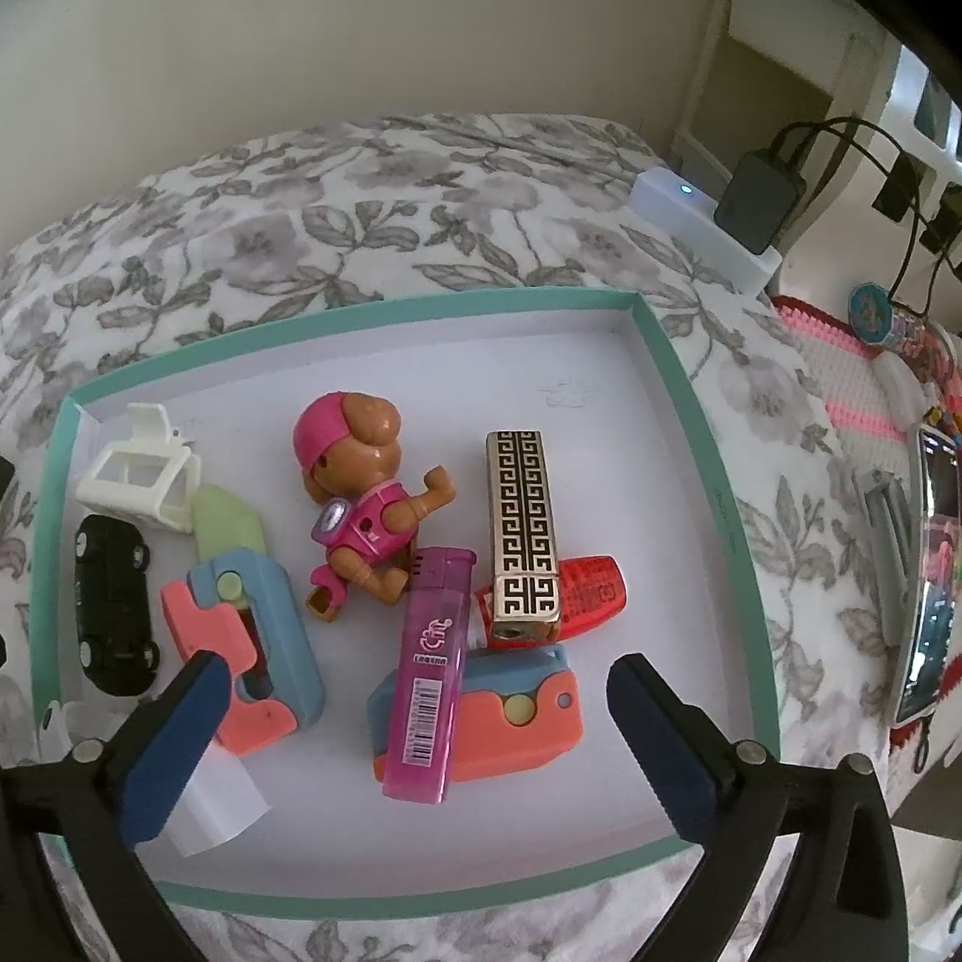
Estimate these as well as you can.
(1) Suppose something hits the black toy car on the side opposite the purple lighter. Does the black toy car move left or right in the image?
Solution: Right.
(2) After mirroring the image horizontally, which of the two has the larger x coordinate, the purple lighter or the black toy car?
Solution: The black toy car.
